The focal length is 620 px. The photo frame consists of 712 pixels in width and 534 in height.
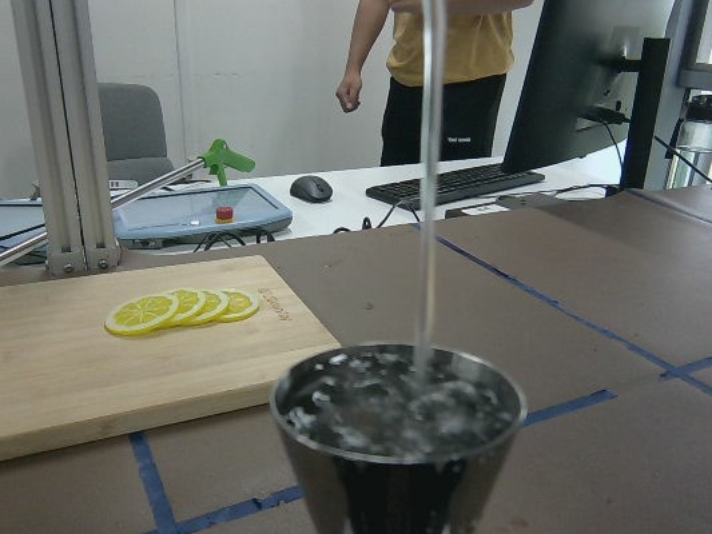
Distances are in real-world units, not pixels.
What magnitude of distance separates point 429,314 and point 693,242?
0.446 metres

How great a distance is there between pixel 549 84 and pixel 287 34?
6.218ft

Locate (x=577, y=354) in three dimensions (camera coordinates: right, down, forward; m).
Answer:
(0.183, 0.072, 0.515)

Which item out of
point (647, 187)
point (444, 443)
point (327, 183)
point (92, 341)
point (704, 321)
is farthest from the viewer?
point (327, 183)

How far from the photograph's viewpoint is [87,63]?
556mm

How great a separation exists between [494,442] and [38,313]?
1.564 ft

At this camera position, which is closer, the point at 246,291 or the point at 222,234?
the point at 246,291

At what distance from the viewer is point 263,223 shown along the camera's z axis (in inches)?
41.35

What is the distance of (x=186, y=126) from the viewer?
2.529 m

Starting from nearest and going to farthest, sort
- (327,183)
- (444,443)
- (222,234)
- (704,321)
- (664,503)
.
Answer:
(444,443), (664,503), (704,321), (222,234), (327,183)

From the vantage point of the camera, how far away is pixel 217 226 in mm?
1015

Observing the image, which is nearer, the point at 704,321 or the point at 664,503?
the point at 664,503

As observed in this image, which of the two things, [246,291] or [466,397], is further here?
[246,291]

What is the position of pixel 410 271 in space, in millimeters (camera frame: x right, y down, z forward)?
(59, 5, 670)

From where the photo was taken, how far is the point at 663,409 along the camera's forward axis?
1.461ft

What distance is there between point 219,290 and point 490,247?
0.347 meters

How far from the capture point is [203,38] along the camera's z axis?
96.44 inches

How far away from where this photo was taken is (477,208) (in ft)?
3.367

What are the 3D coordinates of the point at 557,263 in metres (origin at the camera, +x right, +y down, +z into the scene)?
(0.228, -0.004, 0.707)

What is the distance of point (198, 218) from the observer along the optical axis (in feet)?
3.442

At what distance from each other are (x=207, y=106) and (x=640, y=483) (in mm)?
2438

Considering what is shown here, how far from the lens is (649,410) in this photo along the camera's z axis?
1.453ft

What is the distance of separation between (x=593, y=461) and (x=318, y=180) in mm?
987
